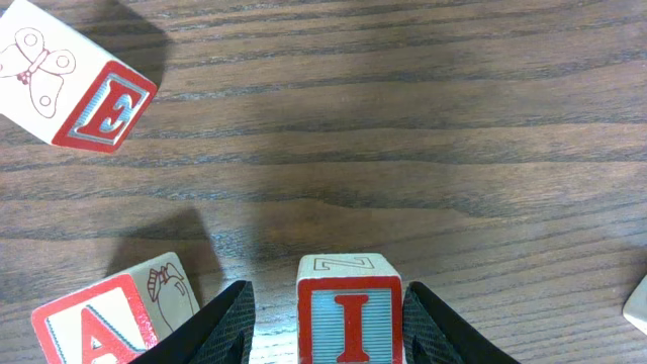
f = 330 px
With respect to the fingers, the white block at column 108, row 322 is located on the left.
